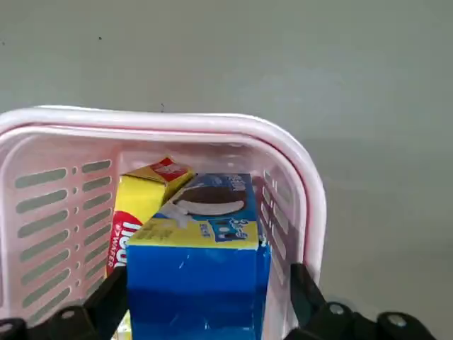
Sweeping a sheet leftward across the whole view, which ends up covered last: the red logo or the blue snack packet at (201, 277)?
The red logo.

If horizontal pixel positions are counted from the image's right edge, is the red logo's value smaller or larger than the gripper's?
Larger.

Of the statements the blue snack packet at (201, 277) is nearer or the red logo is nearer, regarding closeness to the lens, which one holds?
The blue snack packet is nearer.

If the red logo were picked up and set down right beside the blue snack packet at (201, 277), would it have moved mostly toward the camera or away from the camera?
Toward the camera.

